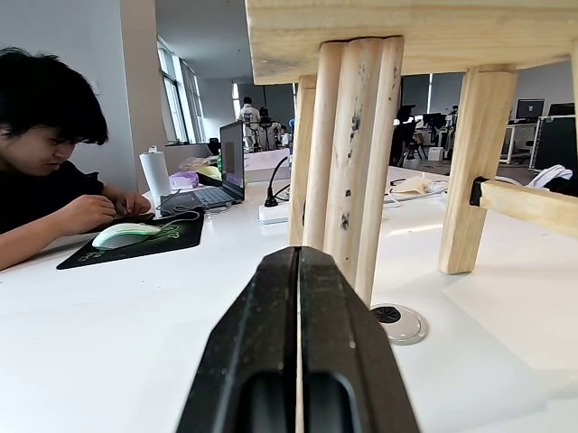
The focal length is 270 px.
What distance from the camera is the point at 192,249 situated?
50.4 cm

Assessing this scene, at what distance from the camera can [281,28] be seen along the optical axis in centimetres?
10.5

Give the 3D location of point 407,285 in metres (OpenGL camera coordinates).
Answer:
(0.130, -0.056, -0.315)

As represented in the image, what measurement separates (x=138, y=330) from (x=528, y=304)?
15.33 inches

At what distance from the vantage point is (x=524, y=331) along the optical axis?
230 millimetres

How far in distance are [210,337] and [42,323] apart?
378mm

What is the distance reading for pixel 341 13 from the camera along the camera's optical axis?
9.9cm

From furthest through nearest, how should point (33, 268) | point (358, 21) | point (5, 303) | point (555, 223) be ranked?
point (33, 268) → point (5, 303) → point (555, 223) → point (358, 21)

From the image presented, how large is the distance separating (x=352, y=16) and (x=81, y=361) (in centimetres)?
32.6

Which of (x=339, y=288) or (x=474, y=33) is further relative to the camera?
(x=474, y=33)

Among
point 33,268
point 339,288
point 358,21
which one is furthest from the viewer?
point 33,268

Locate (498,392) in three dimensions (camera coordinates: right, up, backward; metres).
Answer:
(0.135, -0.104, -0.181)

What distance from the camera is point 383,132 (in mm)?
123

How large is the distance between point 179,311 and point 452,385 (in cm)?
27.0

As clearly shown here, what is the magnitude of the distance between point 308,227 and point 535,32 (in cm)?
13.9

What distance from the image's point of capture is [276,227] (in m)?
0.582

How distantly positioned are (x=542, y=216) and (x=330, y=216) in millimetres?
172

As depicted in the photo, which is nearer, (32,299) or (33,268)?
(32,299)

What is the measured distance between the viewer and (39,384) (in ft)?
0.738

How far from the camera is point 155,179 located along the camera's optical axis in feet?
3.491

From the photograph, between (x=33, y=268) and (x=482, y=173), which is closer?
(x=482, y=173)

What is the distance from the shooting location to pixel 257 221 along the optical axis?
644mm

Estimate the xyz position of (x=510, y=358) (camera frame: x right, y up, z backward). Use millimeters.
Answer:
(162, -92, -205)
